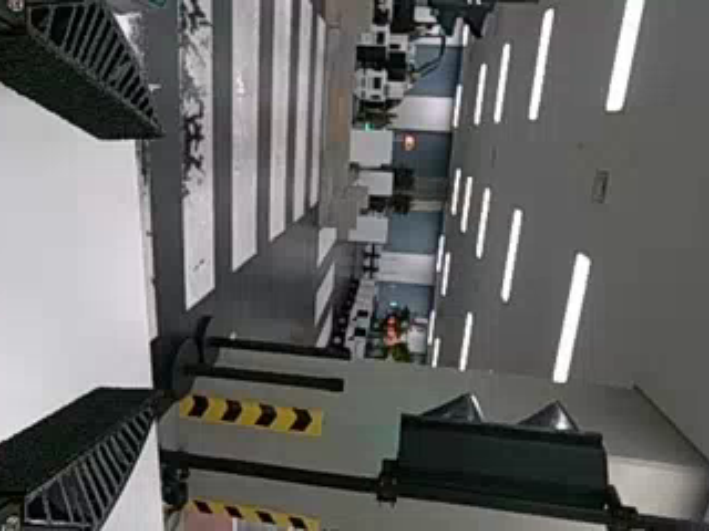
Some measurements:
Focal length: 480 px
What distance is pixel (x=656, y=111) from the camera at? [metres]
3.18 m.

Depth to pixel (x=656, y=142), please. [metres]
3.14 m.

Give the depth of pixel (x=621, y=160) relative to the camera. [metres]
3.60 m.

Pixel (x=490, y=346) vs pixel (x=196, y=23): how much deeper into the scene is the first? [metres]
4.87 m.

